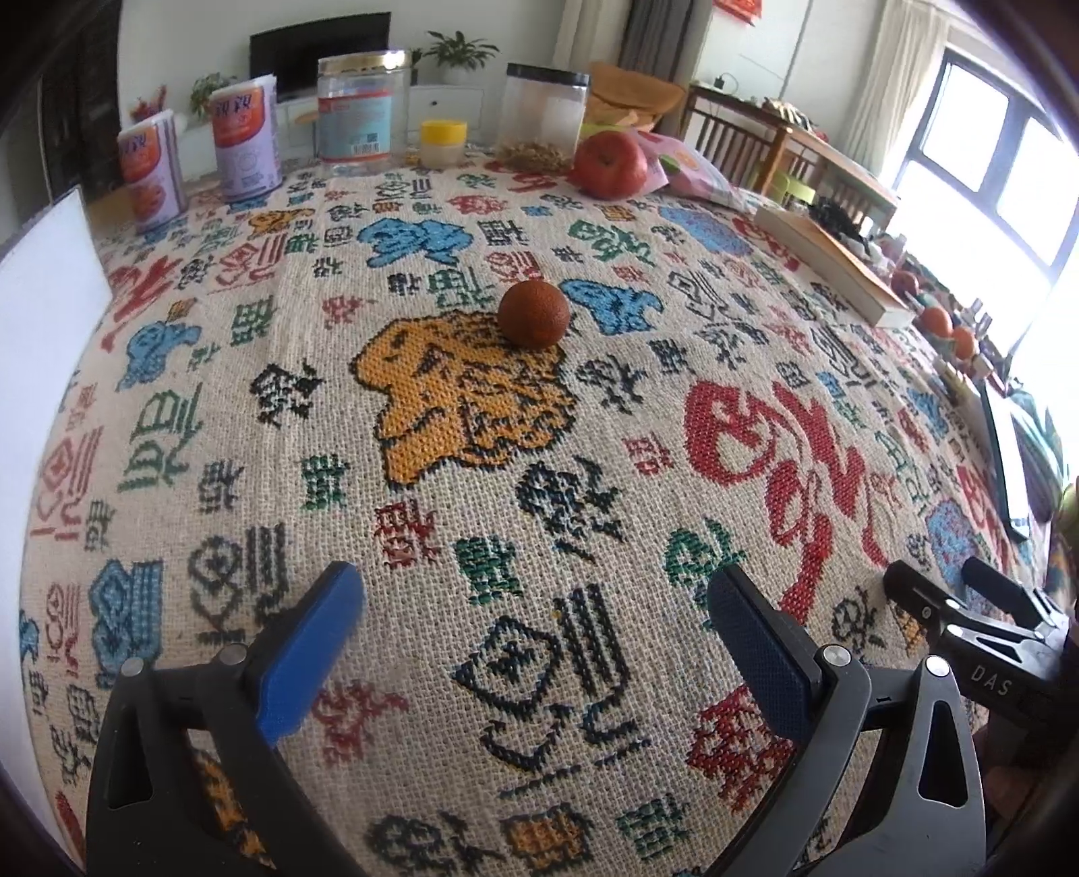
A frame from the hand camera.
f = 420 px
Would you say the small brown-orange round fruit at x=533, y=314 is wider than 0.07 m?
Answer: No.
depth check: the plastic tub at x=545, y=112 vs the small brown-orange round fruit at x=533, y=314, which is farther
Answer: The plastic tub.
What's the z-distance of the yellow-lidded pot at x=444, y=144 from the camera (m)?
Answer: 0.310 m.
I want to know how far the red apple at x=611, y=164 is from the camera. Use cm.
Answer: 29.2 cm.
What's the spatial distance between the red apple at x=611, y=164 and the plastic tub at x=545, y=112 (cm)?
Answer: 9.9 cm.
